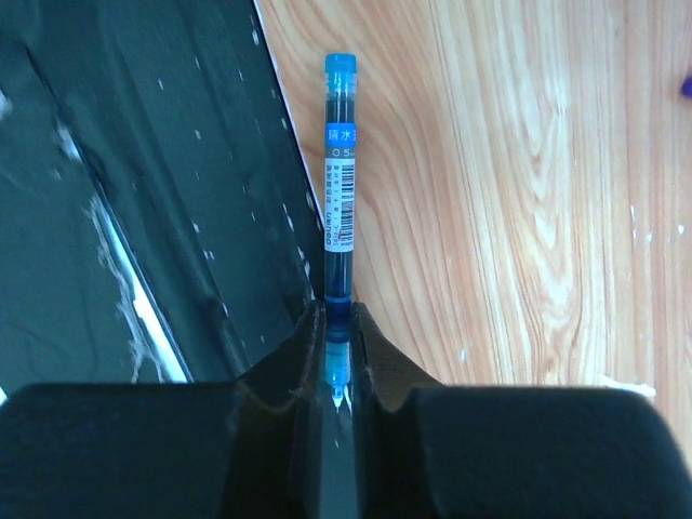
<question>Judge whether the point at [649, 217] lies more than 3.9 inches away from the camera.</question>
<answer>Yes.</answer>
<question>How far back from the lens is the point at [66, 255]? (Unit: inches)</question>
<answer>5.0</answer>
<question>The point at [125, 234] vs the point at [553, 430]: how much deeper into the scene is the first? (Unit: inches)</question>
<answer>3.9</answer>
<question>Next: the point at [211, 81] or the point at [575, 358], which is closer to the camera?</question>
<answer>point at [211, 81]</answer>
